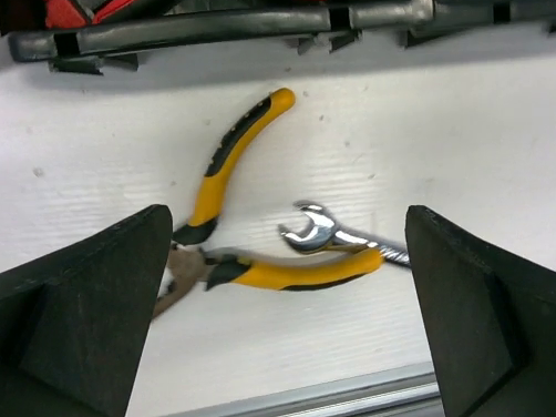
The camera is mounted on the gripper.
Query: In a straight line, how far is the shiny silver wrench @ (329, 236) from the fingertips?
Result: 99 millimetres
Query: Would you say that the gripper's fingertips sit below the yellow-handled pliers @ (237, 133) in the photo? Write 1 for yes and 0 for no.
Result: 1
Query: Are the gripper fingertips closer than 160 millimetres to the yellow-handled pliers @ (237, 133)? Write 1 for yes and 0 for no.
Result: 1
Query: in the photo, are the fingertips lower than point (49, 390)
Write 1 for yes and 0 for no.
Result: 0
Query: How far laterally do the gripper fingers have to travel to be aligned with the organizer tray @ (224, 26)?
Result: left 21 millimetres
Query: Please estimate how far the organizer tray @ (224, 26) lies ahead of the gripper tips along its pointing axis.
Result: 45 millimetres
